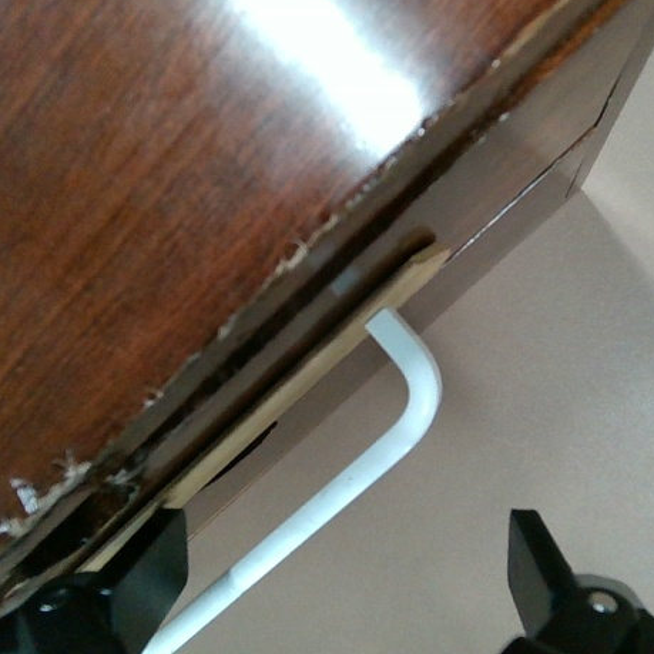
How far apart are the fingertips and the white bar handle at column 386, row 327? 0.070 m
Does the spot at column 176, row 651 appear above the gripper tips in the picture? no
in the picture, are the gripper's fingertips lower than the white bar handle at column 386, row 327 yes
